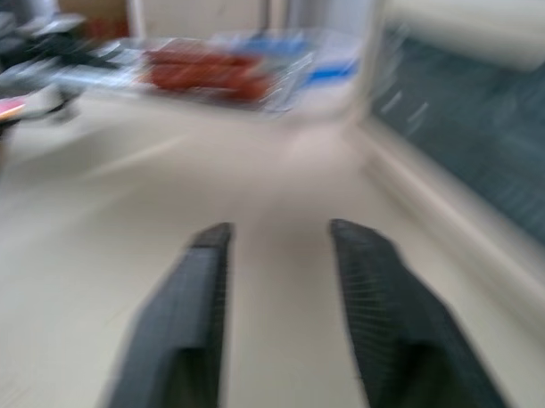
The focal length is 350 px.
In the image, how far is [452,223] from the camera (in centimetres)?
26.8

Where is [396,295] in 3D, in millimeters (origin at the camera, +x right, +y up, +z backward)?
(23, -17, -65)

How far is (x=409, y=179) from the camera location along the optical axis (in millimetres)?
312

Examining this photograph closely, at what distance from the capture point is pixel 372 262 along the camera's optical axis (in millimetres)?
73

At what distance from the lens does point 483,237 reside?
0.254 m

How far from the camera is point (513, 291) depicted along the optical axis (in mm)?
222

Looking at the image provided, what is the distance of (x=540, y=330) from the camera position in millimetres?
205

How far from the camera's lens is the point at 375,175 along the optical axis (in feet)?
1.116

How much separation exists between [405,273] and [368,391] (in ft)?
0.082

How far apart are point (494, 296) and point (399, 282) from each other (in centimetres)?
19.6

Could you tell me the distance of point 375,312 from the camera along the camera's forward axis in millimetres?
67

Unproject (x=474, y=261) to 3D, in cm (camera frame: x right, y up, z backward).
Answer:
(13.8, -3.9, -24.0)

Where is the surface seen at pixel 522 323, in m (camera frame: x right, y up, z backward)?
(0.148, -0.071, -0.208)

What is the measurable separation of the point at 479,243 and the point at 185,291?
0.247 m

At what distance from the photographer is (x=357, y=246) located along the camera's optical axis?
0.079 meters

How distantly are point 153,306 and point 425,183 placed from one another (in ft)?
0.928
